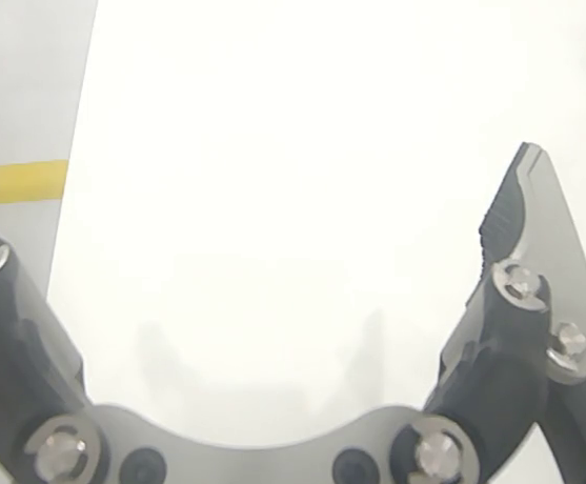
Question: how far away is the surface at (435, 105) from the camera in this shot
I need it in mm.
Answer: 349mm.

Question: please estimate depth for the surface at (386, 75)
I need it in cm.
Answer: 36cm.

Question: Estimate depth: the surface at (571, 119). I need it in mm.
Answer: 334mm.

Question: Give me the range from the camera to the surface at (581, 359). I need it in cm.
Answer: 9cm.

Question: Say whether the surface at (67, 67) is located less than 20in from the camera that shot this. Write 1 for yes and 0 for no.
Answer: 0

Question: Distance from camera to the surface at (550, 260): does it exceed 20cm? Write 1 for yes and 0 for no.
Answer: 0

